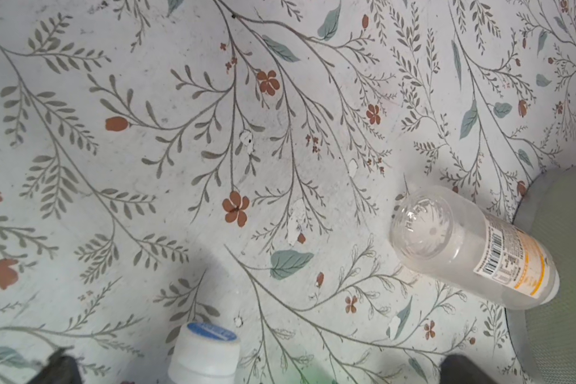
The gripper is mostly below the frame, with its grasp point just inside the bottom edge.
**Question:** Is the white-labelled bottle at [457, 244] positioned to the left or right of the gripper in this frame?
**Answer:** right

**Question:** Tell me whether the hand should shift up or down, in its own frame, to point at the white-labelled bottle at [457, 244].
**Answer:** down

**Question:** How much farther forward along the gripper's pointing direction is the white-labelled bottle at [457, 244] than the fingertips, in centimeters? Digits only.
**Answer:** 12.9

